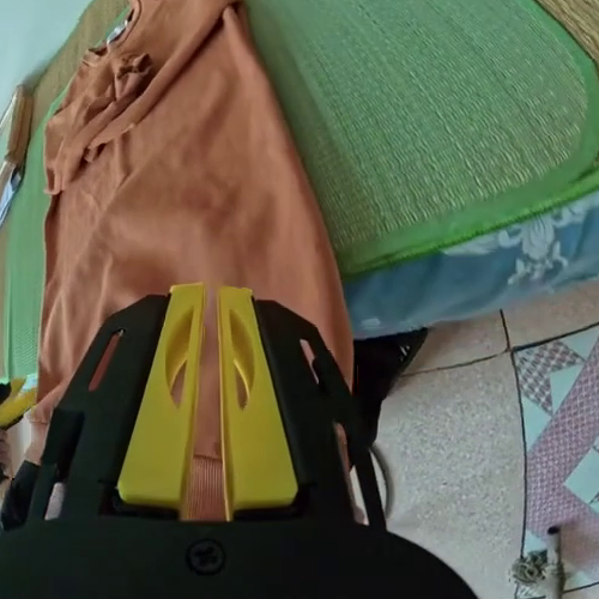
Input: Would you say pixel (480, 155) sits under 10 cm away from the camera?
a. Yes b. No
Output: b.
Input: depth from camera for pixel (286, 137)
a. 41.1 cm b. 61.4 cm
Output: a.
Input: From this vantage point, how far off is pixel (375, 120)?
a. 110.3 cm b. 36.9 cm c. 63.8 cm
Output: b.
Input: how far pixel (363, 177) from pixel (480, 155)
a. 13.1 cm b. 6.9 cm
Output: a.
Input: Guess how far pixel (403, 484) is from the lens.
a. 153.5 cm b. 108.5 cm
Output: b.
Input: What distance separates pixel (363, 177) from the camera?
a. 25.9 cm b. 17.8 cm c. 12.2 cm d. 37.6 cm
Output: d.
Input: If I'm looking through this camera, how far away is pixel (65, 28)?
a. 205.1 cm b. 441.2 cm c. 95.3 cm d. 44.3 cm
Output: c.
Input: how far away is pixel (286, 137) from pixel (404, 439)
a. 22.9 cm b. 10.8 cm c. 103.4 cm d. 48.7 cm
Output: c.
